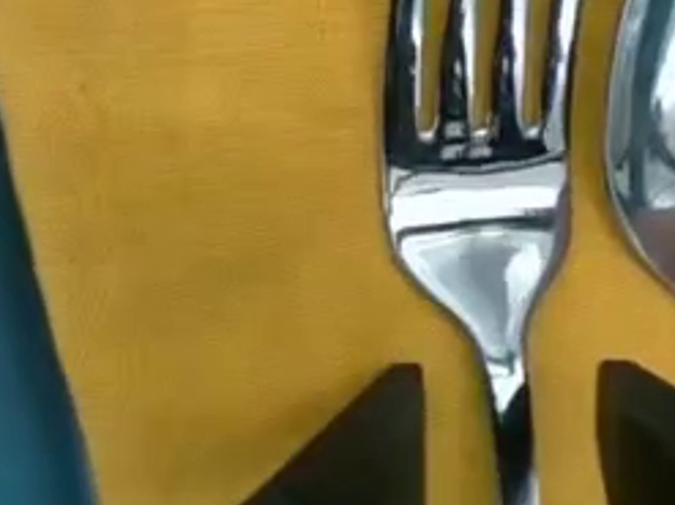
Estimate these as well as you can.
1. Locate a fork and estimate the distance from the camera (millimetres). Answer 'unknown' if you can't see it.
479,200, 109 millimetres
